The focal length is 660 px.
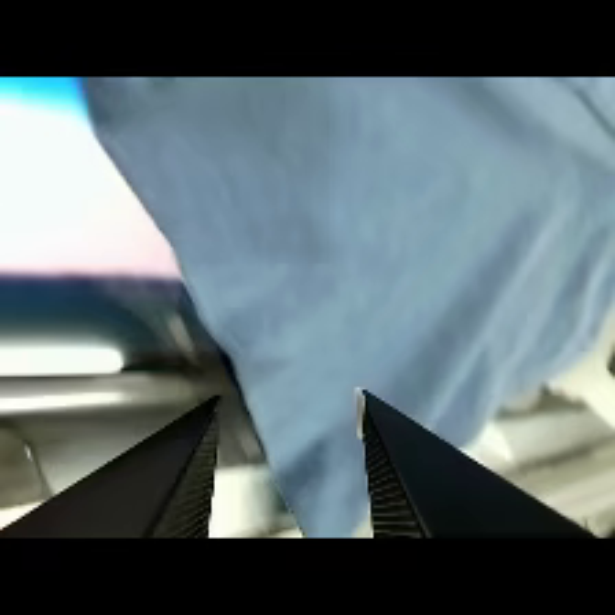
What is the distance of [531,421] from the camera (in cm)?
35.6

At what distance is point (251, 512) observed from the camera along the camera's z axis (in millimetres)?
258

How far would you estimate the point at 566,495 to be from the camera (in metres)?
0.475

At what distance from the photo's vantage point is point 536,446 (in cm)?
38.2

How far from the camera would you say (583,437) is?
41.9 centimetres

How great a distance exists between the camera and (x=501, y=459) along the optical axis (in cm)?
36.5

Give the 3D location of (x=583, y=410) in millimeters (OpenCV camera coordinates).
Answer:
(176, 55, 392)

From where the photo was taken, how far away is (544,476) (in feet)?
1.395

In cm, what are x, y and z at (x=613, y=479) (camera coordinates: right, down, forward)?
(26.1, 12.9, 52.7)

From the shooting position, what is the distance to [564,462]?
1.397 feet

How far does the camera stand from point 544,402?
354 mm
